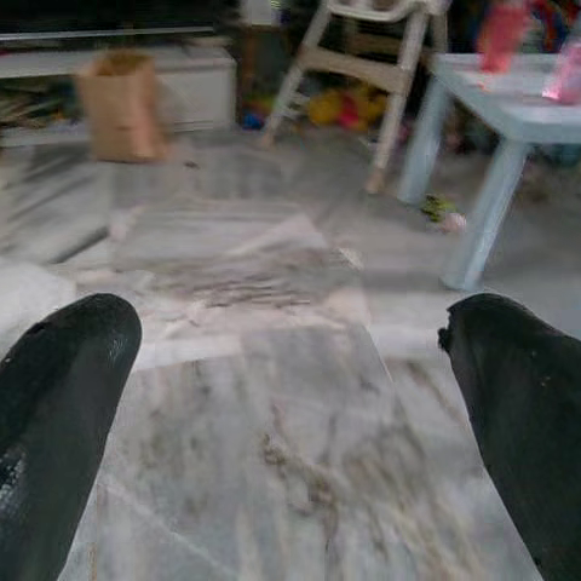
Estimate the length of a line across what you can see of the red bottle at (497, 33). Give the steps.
Actual size ≈ 9.6 cm
Endpoints: (483, 29), (520, 41)
Size in the image = sqrt((520 - 483)^2 + (41 - 29)^2) = 39 px
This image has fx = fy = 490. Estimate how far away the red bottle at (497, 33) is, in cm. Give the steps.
Depth = focal length * actual size / size in the image = 490 * 9.6 / 39 = 120.6 cm
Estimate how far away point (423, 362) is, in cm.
112.2
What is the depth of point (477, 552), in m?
0.819
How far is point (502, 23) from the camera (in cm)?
123.0
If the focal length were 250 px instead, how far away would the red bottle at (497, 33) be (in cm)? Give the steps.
Depth = focal length * actual size / size in the image = 250 * 9.6 / 39 = 61.5 cm
